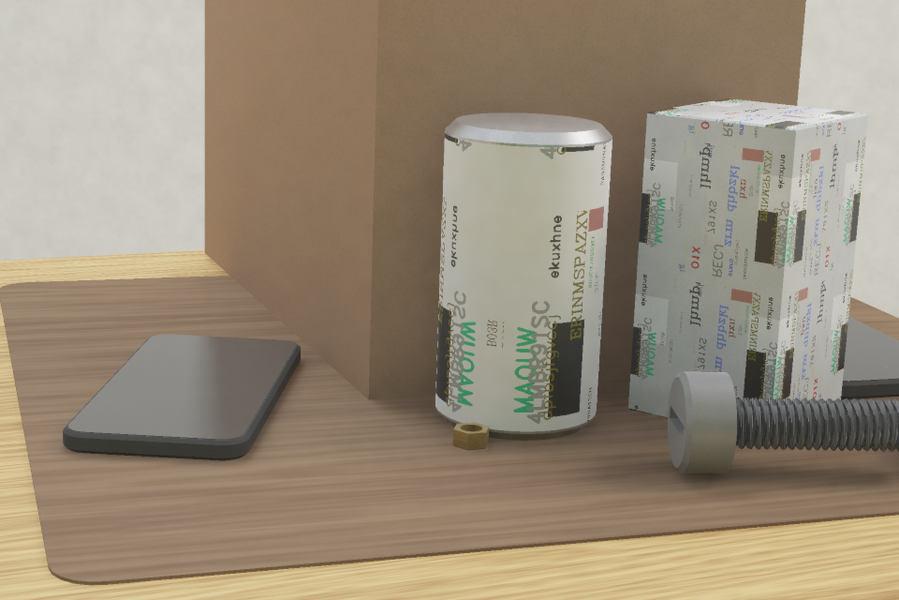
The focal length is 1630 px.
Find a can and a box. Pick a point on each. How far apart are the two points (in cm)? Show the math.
Can: at (522, 273), depth ≈ 62.4 cm
Box: at (746, 248), depth ≈ 64.3 cm
Difference in the image plane ≈ 9.0 cm
Depth difference = 64.3 - 62.4 = 1.9 cm
Total distance = √(difference in the image plane² + depth difference²) = √(9.0² + 1.9²) = 9.2 cm
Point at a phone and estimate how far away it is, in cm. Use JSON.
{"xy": [186, 398], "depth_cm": 65.4}
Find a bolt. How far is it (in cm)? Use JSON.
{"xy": [734, 422], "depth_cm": 59.4}
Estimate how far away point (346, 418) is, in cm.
66.4
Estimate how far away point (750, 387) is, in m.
0.653
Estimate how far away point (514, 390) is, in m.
0.635
